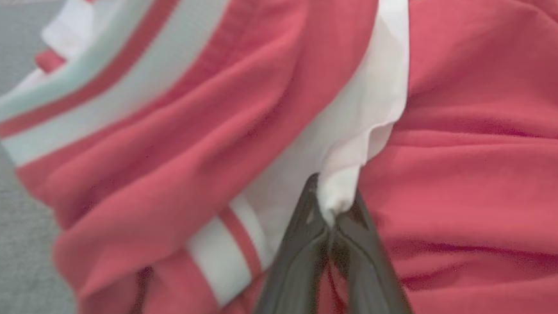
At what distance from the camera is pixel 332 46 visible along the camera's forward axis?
9.2 centimetres

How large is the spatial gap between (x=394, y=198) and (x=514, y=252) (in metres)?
0.04

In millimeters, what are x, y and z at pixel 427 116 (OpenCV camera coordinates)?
(52, -14, 103)

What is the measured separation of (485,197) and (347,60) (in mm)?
59

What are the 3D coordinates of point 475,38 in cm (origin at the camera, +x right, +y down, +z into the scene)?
(6.6, -4.0, 9.6)

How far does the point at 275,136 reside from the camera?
0.09 meters

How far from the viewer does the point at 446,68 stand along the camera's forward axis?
0.328ft

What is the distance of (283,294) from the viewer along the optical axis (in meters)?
0.06

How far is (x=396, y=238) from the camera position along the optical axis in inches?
3.39

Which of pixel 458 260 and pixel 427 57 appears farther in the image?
pixel 427 57

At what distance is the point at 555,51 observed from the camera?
3.51 inches

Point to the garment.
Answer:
(547, 169)

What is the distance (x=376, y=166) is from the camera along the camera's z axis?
0.10 metres

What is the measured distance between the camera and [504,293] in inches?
2.83

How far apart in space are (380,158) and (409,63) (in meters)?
0.04

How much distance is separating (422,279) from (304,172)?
48mm
